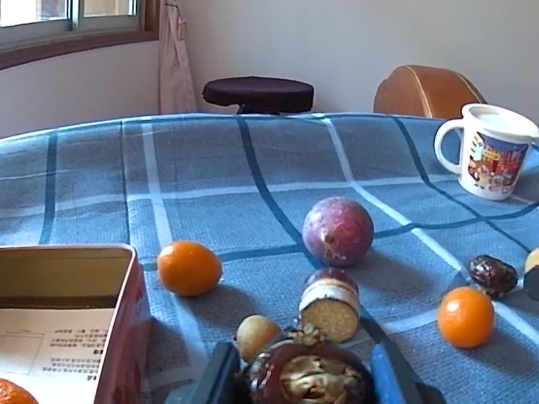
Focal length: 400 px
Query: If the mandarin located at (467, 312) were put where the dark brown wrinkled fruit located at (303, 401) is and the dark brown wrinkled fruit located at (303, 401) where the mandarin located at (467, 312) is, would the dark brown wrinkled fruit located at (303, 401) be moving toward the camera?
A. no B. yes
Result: A
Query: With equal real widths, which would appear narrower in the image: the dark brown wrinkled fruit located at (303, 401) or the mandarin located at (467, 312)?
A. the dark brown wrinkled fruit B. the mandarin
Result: B
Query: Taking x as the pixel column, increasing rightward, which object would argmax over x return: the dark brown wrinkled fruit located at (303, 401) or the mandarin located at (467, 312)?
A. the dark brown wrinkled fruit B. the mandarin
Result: B
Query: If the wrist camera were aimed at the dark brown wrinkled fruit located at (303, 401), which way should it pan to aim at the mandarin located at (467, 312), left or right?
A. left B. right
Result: B
